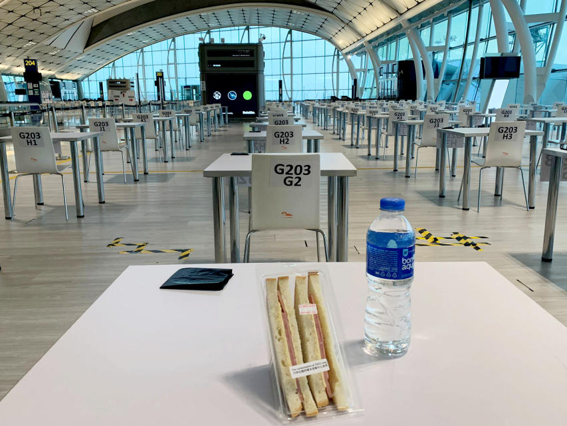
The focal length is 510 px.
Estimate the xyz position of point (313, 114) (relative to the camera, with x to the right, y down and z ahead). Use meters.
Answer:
(1.31, -4.33, 22.49)

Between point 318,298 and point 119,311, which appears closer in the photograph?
point 318,298

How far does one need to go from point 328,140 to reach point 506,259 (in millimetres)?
10113

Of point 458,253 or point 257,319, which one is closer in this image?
point 257,319

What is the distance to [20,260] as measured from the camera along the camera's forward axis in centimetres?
393

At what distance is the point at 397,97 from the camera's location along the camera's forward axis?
917 inches

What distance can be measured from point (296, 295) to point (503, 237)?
153 inches

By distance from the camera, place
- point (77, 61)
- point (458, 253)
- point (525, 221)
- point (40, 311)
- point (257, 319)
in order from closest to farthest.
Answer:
1. point (257, 319)
2. point (40, 311)
3. point (458, 253)
4. point (525, 221)
5. point (77, 61)

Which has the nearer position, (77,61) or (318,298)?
(318,298)

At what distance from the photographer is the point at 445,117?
24.3 ft

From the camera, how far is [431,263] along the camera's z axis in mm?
1471

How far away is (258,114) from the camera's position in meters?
22.1

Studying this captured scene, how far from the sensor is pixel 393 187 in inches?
263

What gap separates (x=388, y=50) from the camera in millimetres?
29340

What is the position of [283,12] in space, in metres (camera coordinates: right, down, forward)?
(0.00, -14.20, 36.47)

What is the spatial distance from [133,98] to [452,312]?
11515 mm

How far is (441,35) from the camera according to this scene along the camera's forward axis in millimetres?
21491

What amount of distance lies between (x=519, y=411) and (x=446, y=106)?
1555 cm

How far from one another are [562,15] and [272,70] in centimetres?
2699

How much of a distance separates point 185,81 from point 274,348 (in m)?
41.5

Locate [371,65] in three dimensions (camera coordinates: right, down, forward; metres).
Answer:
(5.73, -9.62, 33.45)

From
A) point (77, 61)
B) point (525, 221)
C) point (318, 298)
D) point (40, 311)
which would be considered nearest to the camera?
point (318, 298)

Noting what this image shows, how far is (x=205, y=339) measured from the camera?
1.03 meters
